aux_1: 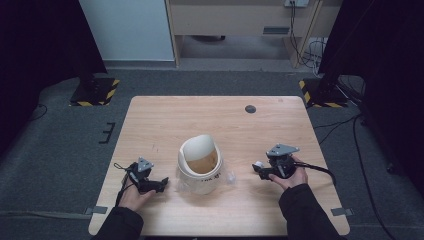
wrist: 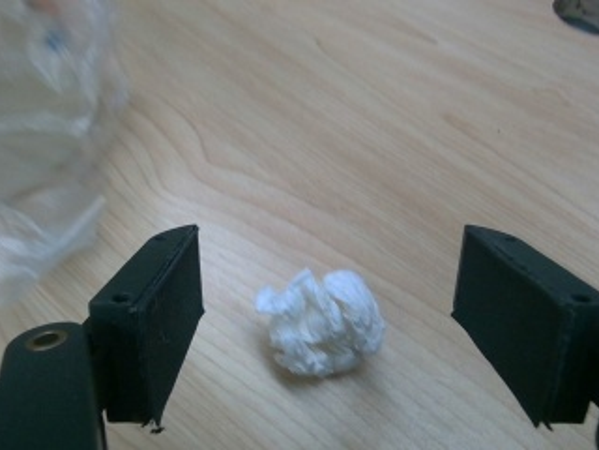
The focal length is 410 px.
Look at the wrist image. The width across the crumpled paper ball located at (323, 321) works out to 0.040 m.
